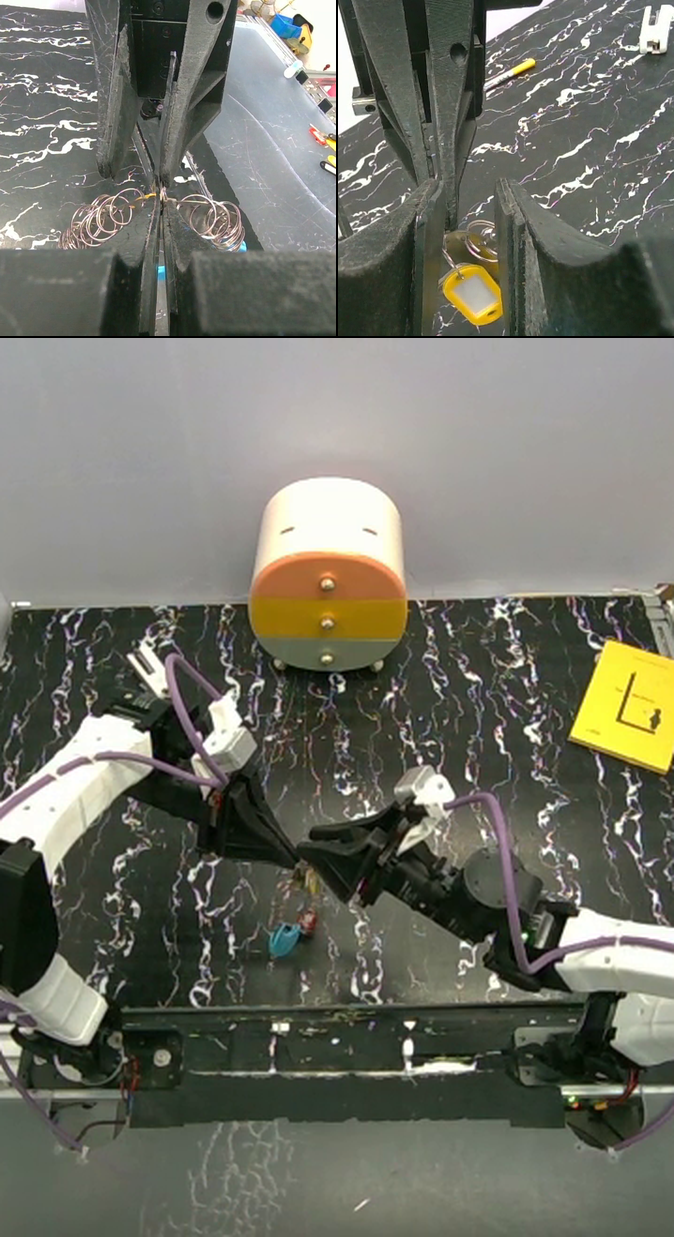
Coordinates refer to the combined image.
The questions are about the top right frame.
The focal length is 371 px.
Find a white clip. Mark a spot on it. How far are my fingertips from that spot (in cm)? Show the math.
Where the fingertips would meet: pixel (457, 180), depth ≈ 14.9 cm
White clip: pixel (657, 29), depth ≈ 54.0 cm
Ahead = object depth - fingertip depth = 54.0 - 14.9 = 39.1 cm
Right of the fingertips ≈ 27.3 cm
Down from the fingertips ≈ -17.7 cm
Straight-line distance = √(ahead² + right² + down²) = √(39.1² + 27.3² + (-17.7)²) = 50.9 cm
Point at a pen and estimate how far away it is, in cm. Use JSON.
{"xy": [510, 71], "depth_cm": 61.8}
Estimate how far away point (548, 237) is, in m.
0.084
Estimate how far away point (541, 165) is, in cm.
46.1
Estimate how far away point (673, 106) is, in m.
0.460
